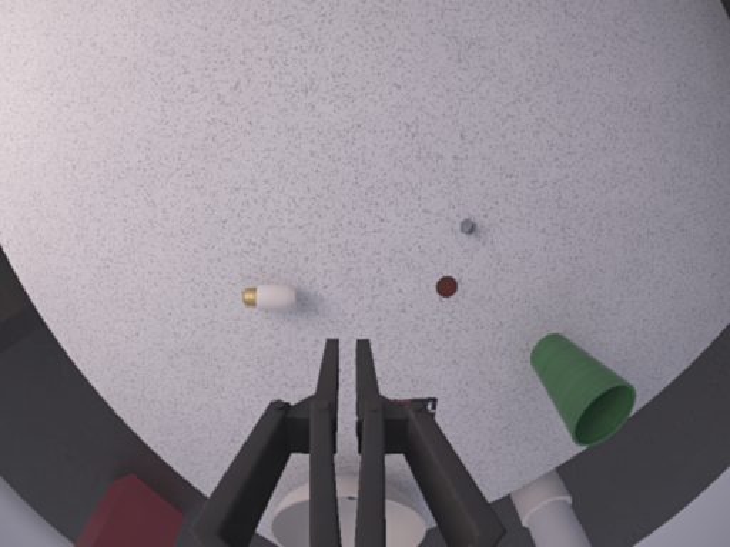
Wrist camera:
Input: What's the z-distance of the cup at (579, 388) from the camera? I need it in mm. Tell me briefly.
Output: The camera is separated from the cup at (579, 388) by 239 mm.
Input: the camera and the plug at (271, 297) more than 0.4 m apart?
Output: Nope.
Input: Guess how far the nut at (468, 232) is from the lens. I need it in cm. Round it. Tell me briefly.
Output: From the lens, the nut at (468, 232) is about 28 cm away.
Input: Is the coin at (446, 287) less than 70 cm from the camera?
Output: Yep.
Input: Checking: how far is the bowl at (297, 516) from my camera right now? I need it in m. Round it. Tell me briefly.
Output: Looking through the camera, the bowl at (297, 516) is about 0.38 m away.
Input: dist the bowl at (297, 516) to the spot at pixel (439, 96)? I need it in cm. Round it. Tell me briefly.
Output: As the crow flies, the bowl at (297, 516) to the spot at pixel (439, 96) is 50 cm.
